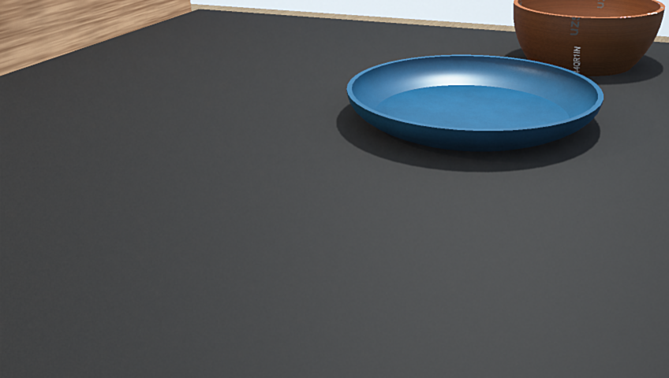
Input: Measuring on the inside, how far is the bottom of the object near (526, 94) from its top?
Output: around 2.3 centimeters
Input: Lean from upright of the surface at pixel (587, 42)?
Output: around 13°
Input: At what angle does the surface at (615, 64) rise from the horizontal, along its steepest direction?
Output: around 59°
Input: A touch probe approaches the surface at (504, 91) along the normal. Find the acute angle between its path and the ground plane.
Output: around 89°
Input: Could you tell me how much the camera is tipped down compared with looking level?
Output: around 25°
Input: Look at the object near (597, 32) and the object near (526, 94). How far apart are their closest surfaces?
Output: around 4.5 centimeters
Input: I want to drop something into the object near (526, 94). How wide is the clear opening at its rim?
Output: around 19.7 centimeters
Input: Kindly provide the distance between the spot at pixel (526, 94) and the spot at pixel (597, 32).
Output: around 9.6 centimeters
